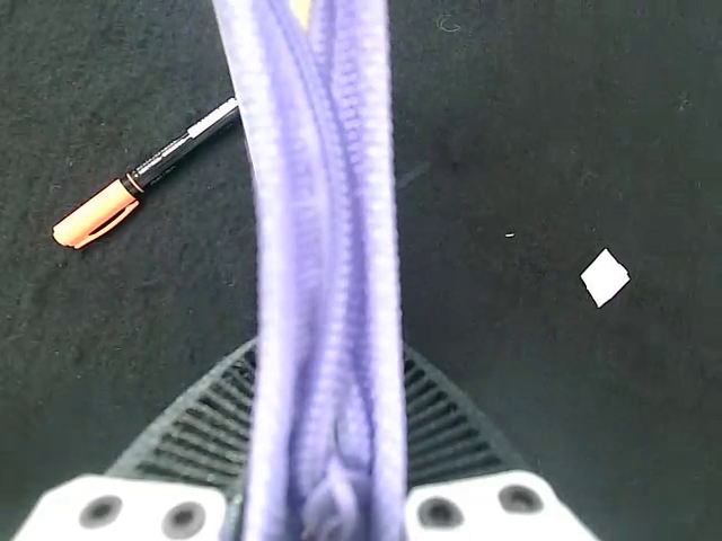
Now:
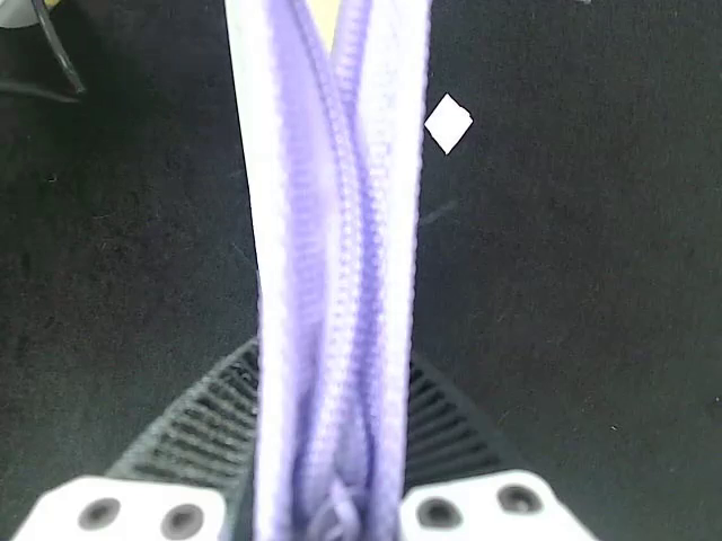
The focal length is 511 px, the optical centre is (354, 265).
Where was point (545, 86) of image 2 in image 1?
[711, 247]
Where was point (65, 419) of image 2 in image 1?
hidden
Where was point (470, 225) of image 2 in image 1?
[617, 378]
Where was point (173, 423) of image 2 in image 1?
on the gripper
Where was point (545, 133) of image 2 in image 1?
[706, 294]
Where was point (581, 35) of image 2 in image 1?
out of view
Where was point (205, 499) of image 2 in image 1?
on the gripper
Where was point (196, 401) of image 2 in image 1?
on the gripper
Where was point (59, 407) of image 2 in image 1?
hidden
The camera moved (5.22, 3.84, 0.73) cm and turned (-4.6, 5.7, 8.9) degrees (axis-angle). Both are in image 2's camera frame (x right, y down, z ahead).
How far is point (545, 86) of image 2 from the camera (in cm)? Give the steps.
Match in image 1: (711, 247)
Lens distortion: small
Without the rotation = (711, 247) rotated by (4.6, -5.7, -8.9) degrees = (634, 160)
Shift in x = 634 − 545 = 89 px
Pixels from centre = 634 − 354 = 280 px
Depth = (focal length × move right − pixels from centre × move ahead) ÷ shift = (511 × 5.22 − 280 × 0.73) ÷ 89 = (2667.42 − 204.4) ÷ 89 = 2463.02 ÷ 89 = 27.7 cm
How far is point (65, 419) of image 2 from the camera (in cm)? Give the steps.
Match in image 1: hidden, so can't triangulate
Depth by eye ≈ 24.4 cm
